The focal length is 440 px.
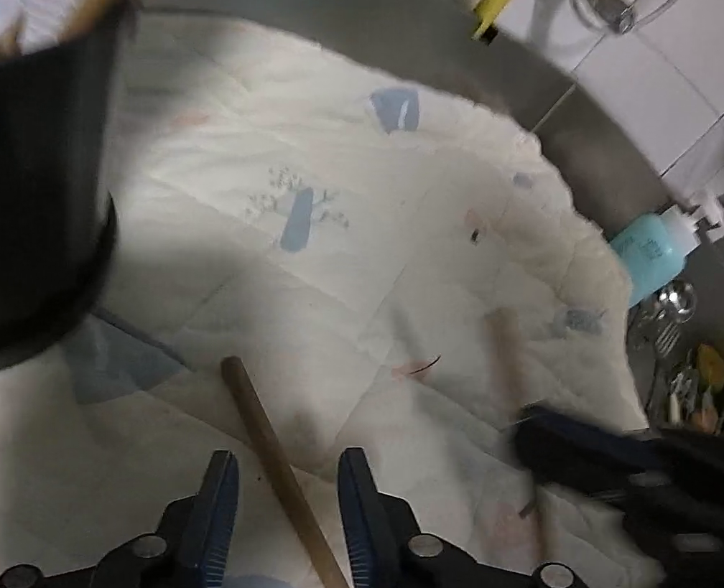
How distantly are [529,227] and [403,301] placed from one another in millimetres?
177

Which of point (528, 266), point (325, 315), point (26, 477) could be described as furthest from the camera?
point (528, 266)

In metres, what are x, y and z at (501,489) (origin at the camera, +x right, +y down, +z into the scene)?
(0.071, 0.092, 0.194)

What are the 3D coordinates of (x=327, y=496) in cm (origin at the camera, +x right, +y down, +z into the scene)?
(-1.1, 7.4, 15.0)

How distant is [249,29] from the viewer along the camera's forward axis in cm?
22.9

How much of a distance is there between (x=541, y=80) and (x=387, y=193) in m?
0.28

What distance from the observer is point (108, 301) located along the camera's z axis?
148 millimetres

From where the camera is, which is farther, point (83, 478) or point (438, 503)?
point (438, 503)

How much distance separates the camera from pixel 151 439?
130mm

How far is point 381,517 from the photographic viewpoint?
3.42 inches

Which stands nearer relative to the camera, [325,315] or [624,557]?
[325,315]

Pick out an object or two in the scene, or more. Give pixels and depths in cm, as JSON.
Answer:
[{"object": "light blue plastic bottle", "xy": [648, 265], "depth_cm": 36.3}]

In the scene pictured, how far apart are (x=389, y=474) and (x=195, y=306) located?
104 mm

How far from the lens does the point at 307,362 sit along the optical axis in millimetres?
179

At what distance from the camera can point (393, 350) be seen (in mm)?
207

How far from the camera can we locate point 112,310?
14.7cm

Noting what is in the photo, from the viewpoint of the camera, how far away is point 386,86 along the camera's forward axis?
0.30m

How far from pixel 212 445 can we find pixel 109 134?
107mm
